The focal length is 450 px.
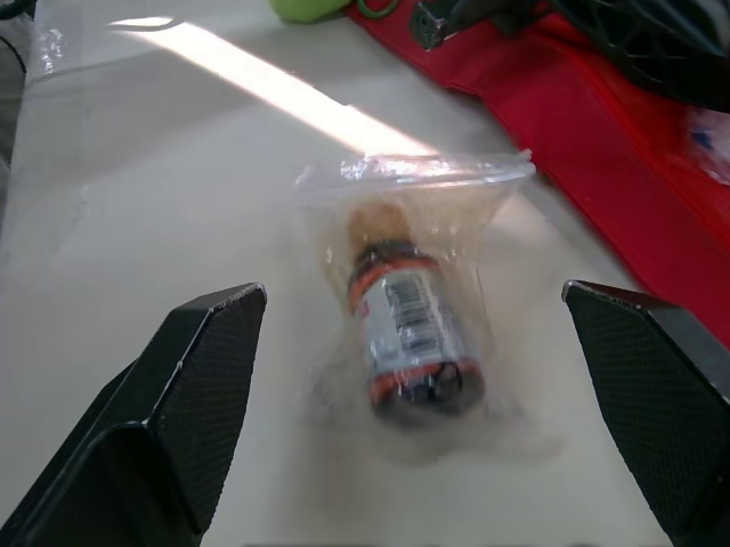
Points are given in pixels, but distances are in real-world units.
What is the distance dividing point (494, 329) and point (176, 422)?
89mm

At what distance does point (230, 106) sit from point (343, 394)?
0.508 ft

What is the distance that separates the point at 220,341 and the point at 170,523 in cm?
2.8

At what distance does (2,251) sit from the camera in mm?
172

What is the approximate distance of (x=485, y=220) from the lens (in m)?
0.149

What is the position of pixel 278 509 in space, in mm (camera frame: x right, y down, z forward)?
(-20, 55, 103)

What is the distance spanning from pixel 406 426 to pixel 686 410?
0.063 metres

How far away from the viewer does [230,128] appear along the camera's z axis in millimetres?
199

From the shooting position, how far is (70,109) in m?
0.226

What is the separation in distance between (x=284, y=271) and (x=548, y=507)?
9.8 cm

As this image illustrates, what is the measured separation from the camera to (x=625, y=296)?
0.268 ft

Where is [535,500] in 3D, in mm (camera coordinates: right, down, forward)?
(38, 51, 99)

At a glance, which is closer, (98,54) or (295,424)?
(295,424)

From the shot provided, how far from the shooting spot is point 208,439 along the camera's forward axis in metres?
0.069

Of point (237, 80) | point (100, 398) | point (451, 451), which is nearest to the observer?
point (100, 398)

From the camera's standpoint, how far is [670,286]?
12.6 centimetres

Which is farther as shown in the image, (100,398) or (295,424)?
(295,424)

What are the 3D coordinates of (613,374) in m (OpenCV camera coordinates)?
(0.046, 0.019, 0.083)

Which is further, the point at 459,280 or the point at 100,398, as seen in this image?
the point at 459,280

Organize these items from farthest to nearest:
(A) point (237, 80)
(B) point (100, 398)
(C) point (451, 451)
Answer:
(A) point (237, 80) > (C) point (451, 451) > (B) point (100, 398)

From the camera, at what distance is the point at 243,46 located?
24.0cm

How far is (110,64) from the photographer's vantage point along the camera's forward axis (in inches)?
9.77

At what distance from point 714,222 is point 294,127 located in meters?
0.156
